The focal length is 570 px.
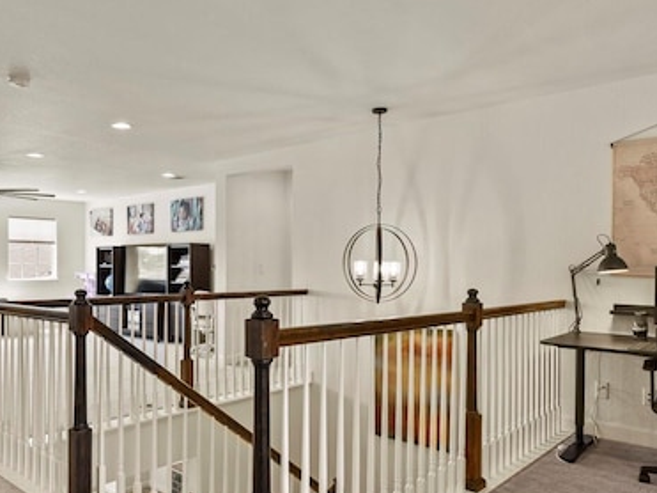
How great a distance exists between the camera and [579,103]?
14.7ft

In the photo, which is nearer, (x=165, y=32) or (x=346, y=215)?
(x=165, y=32)

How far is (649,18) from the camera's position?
10.7 feet

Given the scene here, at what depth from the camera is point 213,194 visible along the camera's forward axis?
8.94 metres

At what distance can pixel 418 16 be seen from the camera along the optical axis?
10.3 ft

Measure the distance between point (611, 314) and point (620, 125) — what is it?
1343 millimetres

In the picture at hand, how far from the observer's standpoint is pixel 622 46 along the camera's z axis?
12.0 ft

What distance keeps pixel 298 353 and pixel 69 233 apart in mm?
7186

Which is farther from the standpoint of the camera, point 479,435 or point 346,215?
point 346,215

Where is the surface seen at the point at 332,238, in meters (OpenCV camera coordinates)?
(0.02, -0.07, 5.87)

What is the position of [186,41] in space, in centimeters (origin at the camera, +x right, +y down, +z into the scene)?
(-84, -120, 334)

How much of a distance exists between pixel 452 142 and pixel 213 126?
2.18 m

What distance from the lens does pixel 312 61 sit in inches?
147

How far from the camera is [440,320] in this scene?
296 cm

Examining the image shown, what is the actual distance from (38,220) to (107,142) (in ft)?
18.3

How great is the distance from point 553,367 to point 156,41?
3.48 metres

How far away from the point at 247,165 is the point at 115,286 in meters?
4.32

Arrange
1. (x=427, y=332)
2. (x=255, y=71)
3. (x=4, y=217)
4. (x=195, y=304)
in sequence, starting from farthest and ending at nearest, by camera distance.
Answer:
(x=4, y=217) > (x=195, y=304) > (x=255, y=71) > (x=427, y=332)

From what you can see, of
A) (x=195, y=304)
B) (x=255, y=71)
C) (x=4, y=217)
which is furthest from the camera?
(x=4, y=217)

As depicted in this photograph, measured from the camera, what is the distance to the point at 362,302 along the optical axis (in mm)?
5609

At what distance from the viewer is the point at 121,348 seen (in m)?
2.75

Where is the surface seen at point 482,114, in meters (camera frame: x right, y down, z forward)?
(1.25, -1.08, 4.92)
